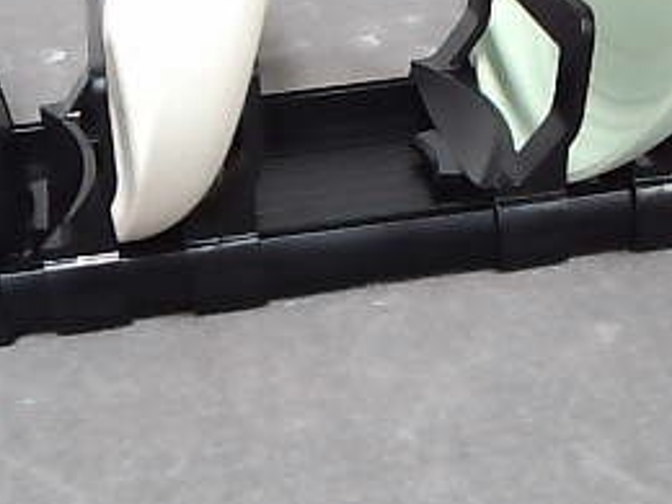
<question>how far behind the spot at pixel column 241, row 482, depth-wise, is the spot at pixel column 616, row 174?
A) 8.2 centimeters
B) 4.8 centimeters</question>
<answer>A</answer>
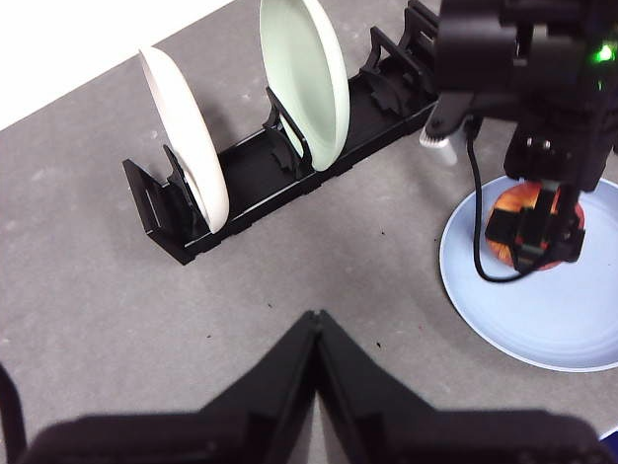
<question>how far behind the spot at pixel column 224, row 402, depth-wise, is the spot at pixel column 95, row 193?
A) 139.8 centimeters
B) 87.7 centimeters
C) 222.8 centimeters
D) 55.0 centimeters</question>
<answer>D</answer>
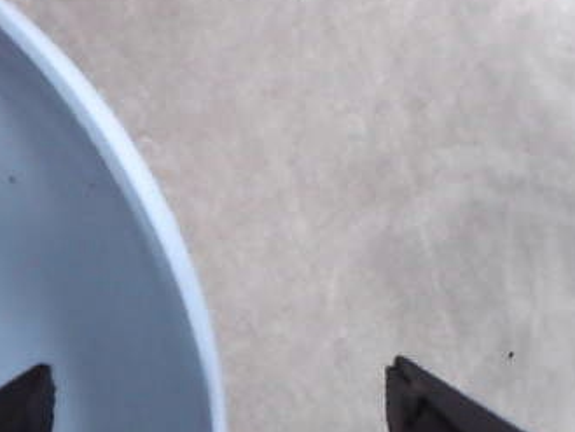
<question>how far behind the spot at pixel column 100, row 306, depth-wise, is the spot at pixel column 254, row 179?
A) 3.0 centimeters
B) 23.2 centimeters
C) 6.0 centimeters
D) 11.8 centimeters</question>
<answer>B</answer>
